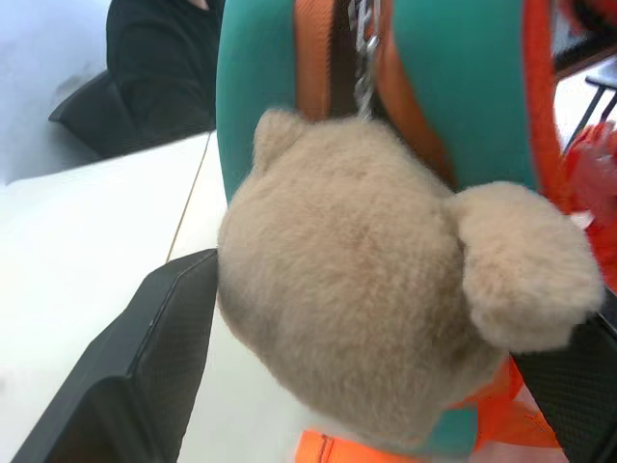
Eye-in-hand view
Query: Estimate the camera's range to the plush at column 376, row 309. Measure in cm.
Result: The distance between the lens and the plush at column 376, row 309 is 6.5 centimetres.
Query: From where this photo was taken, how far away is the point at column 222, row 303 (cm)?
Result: From the look of it, the point at column 222, row 303 is 9.6 centimetres from the camera.
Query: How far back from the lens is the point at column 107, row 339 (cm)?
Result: The camera is separated from the point at column 107, row 339 by 6.3 centimetres.
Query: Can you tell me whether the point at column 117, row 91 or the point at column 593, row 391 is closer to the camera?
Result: In this photo, of the point at column 117, row 91 and the point at column 593, row 391, the one closer to the camera is the point at column 593, row 391.
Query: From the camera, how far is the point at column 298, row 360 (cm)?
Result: In camera coordinates, the point at column 298, row 360 has a depth of 7.2 centimetres.
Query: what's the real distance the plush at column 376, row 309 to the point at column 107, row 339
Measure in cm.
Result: The real-world distance between the plush at column 376, row 309 and the point at column 107, row 339 is approximately 4.5 centimetres.
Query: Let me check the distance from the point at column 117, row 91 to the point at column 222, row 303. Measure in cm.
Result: Between the point at column 117, row 91 and the point at column 222, row 303, the distance is 88.5 centimetres.
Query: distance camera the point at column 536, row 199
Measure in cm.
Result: From where the picture was taken, the point at column 536, row 199 is about 6.5 centimetres away.
